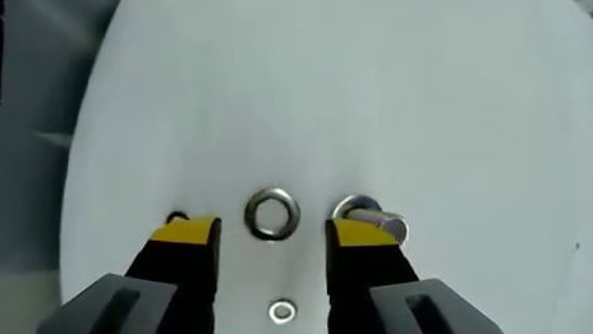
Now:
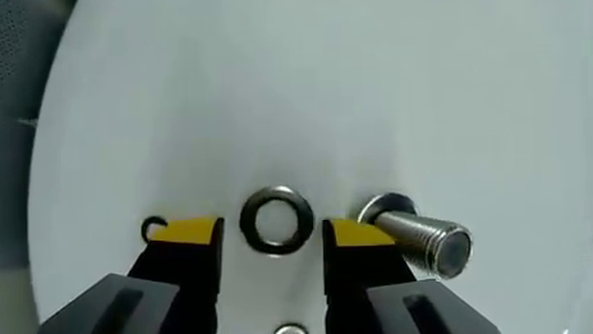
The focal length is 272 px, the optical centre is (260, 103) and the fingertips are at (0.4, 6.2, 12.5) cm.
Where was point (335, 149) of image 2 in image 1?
[318, 160]
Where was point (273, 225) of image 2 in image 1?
[268, 218]
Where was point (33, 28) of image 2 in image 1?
[63, 56]
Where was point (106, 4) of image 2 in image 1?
[131, 40]
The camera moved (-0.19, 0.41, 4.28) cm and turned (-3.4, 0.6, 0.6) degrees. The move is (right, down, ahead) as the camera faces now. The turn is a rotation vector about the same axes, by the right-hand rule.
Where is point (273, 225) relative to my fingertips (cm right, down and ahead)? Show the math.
Match in image 1: (268, 218)
Lens distortion: small
Without the rotation = (268, 218) rotated by (3.4, -0.6, -0.6) degrees = (266, 199)
Parallax in y = 199 - 225 = -26 px
Pixels from centre = 199 - 103 = 96 px
Depth = (focal length × move down - pixels from centre × move ahead) / parallax = (272 × 0.41 - 96 × 4.28) / (-26) = (111.52 - 410.88) / (-26) = -299.36 / (-26) = 11.5 cm
Right of the camera ≈ 0.6 cm
Down from the camera ≈ 5.6 cm
Offset = (right, down, depth) - fingertips = (0.6, 5.6, 11.5) - (0.4, 6.2, 12.5) = (0.2, -0.6, -1.0) cm
Would the fingertips close on that exact spot? yes
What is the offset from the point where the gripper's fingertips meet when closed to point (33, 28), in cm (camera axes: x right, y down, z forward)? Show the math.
Match in image 1: (63, 56)
Lens distortion: too large to triangulate
Depth by eye ≈ 14.9 cm
Right of the camera ≈ -17.5 cm
Down from the camera ≈ -5.8 cm
Offset = (right, down, depth) - fingertips = (-17.5, -5.8, 14.9) - (0.4, 6.2, 12.5) = (-17.9, -12.0, 2.4) cm
Would the fingertips close on that exact spot? no
